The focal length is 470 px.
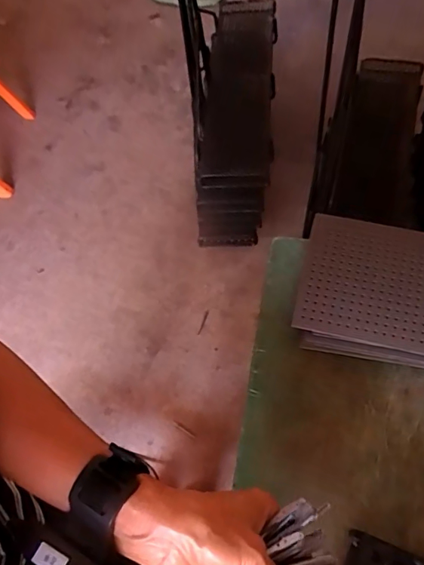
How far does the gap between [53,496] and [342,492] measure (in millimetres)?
246

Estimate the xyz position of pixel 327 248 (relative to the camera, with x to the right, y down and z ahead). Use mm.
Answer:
(126, -35, 517)

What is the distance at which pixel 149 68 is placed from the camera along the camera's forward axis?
157.1 centimetres

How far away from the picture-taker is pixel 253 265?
1210 millimetres

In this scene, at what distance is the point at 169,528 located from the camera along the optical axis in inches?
10.67

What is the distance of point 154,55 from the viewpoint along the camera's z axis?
5.192 feet

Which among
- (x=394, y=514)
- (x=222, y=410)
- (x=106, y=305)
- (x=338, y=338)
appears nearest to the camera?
(x=394, y=514)

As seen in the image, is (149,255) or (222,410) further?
(149,255)

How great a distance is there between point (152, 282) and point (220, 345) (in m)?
0.248

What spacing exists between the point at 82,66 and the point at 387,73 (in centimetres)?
88.3

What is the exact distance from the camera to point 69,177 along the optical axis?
1.375m

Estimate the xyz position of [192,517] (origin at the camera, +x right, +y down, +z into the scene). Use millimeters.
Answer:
(-12, 143, 273)

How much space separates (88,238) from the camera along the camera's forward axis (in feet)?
4.091

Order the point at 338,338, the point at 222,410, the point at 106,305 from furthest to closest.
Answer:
1. the point at 106,305
2. the point at 222,410
3. the point at 338,338

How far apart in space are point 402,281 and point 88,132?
120.5 centimetres

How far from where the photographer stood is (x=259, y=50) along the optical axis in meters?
1.273

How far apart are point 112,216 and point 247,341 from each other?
1.678 ft

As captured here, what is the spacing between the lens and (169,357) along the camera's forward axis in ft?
3.606

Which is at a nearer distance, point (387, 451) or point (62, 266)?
point (387, 451)

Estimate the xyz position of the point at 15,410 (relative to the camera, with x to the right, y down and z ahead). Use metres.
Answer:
(-0.131, 0.086, 0.311)

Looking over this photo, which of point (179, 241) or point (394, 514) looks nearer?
point (394, 514)

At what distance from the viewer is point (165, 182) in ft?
4.431

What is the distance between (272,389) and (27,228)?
1.004m
